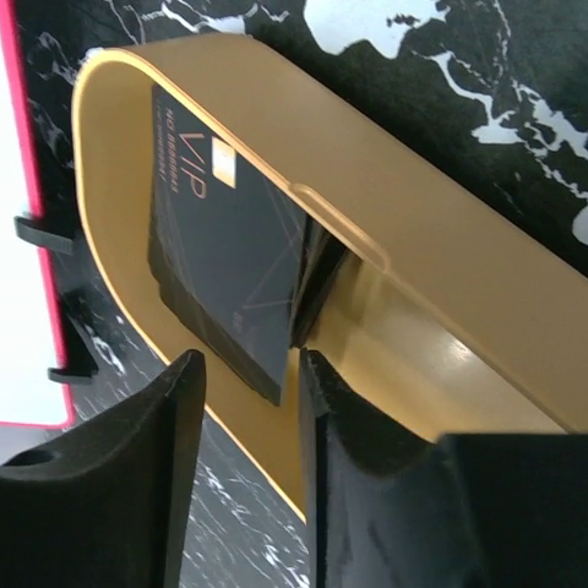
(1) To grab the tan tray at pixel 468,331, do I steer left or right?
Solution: right
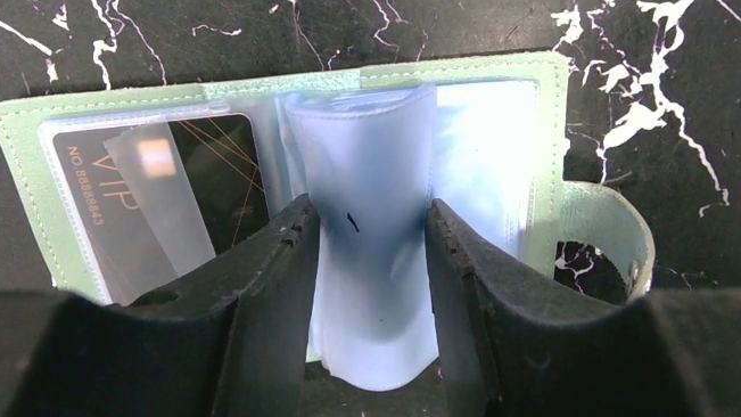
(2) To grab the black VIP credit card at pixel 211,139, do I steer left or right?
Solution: left
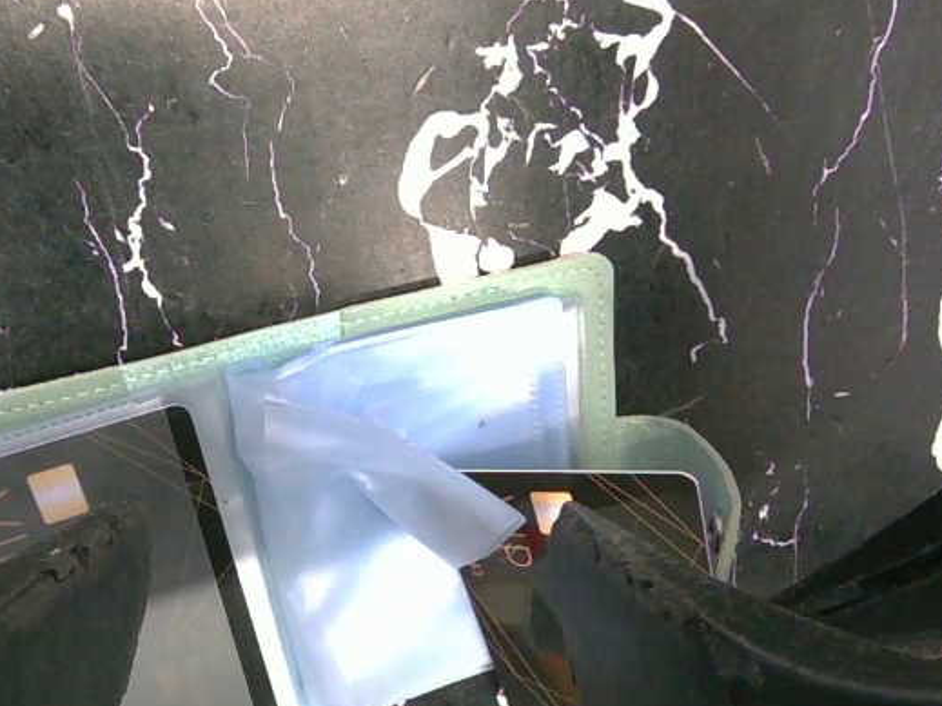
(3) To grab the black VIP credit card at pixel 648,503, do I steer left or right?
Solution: right
